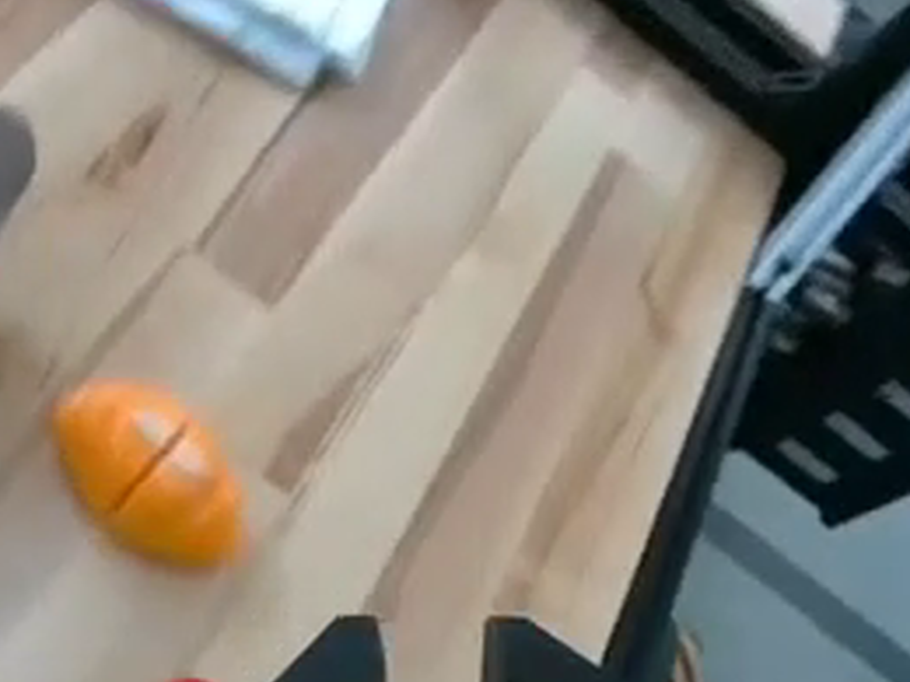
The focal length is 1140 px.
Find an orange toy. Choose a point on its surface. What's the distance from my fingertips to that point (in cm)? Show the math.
Where the fingertips would meet: pixel (452, 677), depth ~ 11.0 cm
Orange toy: pixel (155, 484), depth ~ 35.9 cm
Forward = object depth - fingertip depth = 35.9 - 11.0 = 24.9 cm
Right of the fingertips ~ -7.1 cm
Down from the fingertips ~ -1.7 cm
Straight-line distance = sqrt(forward**2 + right**2 + down**2) = sqrt(24.9**2 + (-7.1)**2 + (-1.7)**2) = 25.9 cm
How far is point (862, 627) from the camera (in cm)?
183.5
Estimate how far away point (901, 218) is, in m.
0.647
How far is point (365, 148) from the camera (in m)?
0.499
